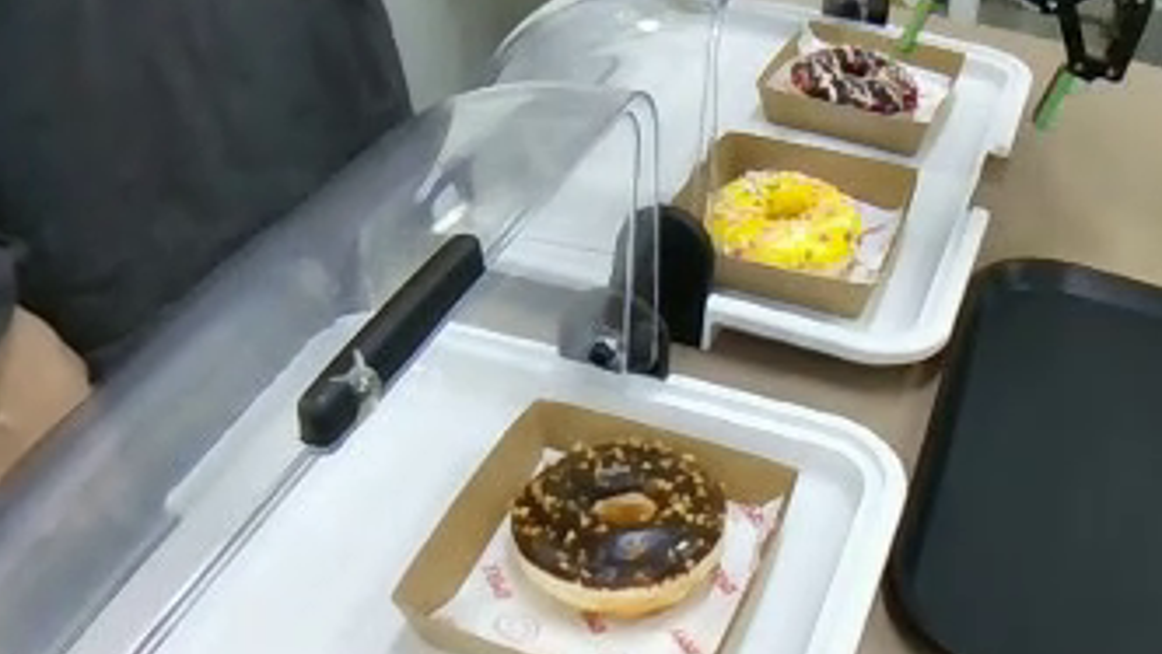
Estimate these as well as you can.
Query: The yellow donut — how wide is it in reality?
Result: 91 mm
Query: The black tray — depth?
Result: 590 mm
